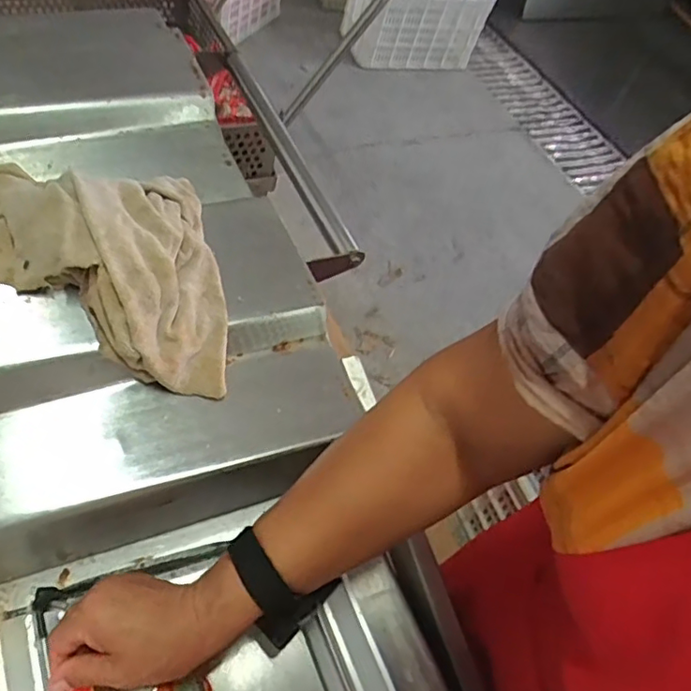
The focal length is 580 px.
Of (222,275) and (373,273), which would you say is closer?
(222,275)

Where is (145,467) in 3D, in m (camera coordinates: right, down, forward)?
(-0.153, 0.093, 0.415)

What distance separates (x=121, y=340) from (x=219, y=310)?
90 mm

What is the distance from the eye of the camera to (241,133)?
1.152m

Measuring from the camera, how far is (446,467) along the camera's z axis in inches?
14.65

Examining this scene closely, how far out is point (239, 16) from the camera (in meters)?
2.438

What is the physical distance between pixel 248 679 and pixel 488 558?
26.0cm

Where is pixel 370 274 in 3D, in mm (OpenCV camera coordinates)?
(59, -211, 1816)

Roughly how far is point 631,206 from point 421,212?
1.688 metres

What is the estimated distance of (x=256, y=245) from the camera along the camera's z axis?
20.70 inches

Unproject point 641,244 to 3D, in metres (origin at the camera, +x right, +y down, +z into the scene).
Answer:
(0.109, -0.038, 0.247)

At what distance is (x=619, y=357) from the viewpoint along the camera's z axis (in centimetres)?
26.4

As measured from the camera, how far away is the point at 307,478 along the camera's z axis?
0.394 m

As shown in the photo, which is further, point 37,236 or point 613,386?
point 37,236

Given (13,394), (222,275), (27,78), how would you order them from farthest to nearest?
(27,78) → (222,275) → (13,394)

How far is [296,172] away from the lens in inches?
24.68

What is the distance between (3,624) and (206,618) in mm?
164

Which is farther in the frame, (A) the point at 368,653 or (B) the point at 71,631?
(A) the point at 368,653

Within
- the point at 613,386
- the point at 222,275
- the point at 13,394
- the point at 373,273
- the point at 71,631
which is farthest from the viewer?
the point at 373,273

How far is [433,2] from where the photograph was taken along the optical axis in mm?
2576

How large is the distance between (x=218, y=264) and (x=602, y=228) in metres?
0.315

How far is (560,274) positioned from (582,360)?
0.131 feet

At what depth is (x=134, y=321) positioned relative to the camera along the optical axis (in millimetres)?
414
